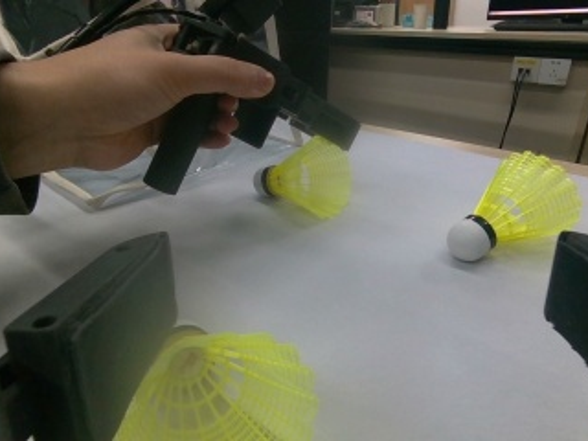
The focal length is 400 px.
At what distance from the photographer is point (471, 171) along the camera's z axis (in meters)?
0.386

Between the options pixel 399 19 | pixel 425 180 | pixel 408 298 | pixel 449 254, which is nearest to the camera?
pixel 408 298

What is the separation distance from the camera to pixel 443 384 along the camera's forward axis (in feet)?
0.556

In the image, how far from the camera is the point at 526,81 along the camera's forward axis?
1.420 meters

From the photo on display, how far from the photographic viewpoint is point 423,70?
5.587 ft

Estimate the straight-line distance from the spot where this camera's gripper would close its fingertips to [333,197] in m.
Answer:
0.218

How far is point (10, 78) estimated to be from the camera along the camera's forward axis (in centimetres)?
19.8

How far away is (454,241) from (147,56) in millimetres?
206

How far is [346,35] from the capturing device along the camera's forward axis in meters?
1.929

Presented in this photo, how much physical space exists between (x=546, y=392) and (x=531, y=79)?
5.193ft

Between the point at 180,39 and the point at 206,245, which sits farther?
the point at 206,245

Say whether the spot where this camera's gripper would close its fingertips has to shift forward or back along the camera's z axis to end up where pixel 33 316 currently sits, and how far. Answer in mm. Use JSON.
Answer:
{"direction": "back", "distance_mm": 57}

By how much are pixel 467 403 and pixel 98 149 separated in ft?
0.752

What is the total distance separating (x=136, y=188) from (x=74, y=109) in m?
0.162

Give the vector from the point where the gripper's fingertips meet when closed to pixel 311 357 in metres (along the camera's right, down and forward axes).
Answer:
(-0.009, 0.059, 0.078)

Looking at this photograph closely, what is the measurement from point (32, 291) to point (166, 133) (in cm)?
12.5

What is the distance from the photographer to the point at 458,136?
5.521 ft

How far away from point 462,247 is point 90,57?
0.232 m

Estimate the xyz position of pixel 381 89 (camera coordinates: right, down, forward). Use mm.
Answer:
(422, -632, 1888)

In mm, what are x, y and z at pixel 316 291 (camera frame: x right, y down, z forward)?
(14, 41, 233)

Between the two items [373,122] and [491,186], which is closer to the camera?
[491,186]

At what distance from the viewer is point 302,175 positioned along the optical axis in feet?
1.060

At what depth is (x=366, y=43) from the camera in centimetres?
186.0

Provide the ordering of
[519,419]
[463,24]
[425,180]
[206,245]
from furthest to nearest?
[463,24], [425,180], [206,245], [519,419]

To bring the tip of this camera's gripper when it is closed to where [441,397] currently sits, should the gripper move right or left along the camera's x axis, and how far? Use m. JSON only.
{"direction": "right", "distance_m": 0.045}

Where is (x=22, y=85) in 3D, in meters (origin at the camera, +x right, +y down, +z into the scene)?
(-0.128, -0.064, 0.199)

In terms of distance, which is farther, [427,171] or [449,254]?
[427,171]
